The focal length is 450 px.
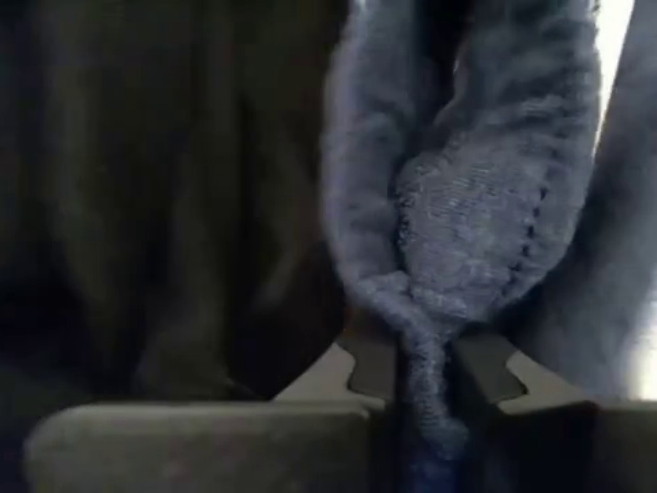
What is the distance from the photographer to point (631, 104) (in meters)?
0.140

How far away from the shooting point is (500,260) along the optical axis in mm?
84

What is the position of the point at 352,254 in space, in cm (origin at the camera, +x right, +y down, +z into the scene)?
(0.6, 0.2, 10.0)

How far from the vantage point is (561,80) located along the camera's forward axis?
8.7 centimetres

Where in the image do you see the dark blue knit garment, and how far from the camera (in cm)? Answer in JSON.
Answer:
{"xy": [423, 348], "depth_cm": 8.1}

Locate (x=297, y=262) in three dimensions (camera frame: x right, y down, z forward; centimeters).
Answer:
(-0.9, 0.5, 13.4)

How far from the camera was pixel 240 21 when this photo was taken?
0.382ft

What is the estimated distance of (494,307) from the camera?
84 mm

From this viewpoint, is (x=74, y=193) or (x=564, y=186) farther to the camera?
(x=74, y=193)

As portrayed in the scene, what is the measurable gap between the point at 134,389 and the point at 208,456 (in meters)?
0.101

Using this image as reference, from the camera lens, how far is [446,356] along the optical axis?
7.8 centimetres

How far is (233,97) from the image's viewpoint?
4.82 inches

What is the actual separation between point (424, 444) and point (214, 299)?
0.243 feet

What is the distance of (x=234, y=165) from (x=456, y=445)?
0.091 m

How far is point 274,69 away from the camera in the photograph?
0.120 m

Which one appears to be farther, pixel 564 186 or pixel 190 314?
pixel 190 314

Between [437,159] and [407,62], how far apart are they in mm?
24
